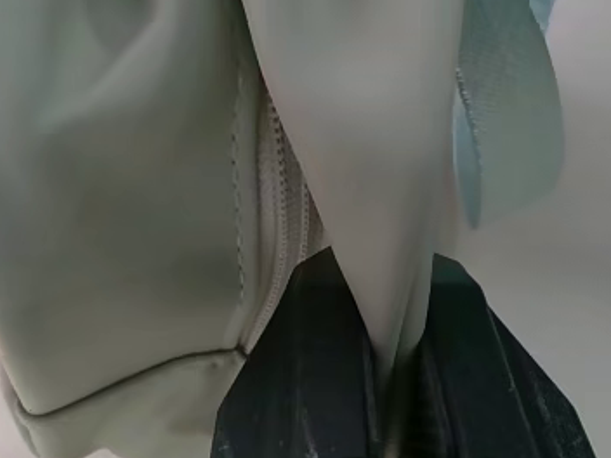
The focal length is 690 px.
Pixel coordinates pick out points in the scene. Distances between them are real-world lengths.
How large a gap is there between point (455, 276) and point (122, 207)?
0.04 meters

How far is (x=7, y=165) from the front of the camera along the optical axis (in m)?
0.09

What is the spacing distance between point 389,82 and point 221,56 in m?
0.03

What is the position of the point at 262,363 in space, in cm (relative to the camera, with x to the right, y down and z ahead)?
(-0.4, 1.3, 6.6)

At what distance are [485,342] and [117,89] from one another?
54mm

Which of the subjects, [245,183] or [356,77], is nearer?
[356,77]

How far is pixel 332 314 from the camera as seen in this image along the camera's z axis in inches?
2.76

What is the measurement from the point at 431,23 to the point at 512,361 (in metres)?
0.04

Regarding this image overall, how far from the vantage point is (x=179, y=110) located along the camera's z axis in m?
0.09

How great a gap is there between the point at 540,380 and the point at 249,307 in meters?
0.05

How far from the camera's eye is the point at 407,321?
69mm

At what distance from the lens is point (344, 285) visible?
0.244 ft

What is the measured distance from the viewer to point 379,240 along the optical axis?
6.8 cm

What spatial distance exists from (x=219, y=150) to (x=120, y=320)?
30 millimetres

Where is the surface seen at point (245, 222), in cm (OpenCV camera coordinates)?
(-0.8, -0.1, 9.6)

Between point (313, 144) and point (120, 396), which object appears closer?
point (313, 144)

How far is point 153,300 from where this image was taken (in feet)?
0.33

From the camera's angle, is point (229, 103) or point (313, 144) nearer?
point (313, 144)

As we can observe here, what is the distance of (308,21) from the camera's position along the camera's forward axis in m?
0.07

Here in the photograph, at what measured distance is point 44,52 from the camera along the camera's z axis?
3.56 inches

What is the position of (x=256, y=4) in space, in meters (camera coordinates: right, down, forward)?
(-0.006, -0.026, 0.077)
